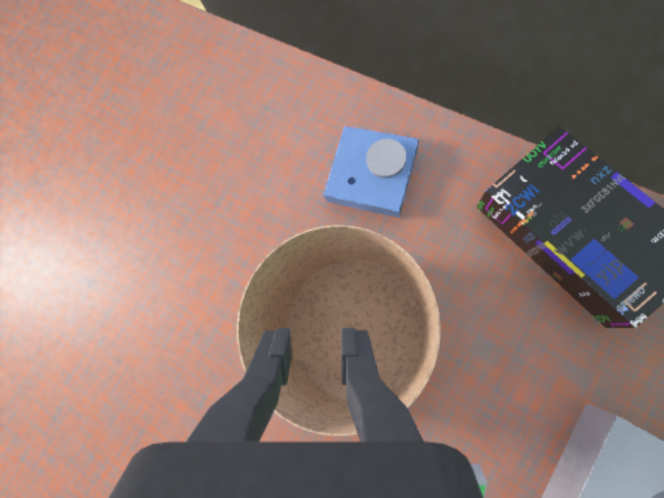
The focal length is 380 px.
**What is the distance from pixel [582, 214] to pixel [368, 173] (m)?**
0.17

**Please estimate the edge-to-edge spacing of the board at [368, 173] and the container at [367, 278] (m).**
0.05

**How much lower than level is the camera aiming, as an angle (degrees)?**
74

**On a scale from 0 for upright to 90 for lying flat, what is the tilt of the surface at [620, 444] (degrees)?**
90

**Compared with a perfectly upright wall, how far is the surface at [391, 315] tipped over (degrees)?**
90

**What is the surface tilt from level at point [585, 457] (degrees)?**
90

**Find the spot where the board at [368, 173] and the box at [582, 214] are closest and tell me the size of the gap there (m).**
0.06

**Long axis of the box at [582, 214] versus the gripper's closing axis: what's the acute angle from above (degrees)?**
50

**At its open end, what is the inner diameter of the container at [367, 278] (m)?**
0.13

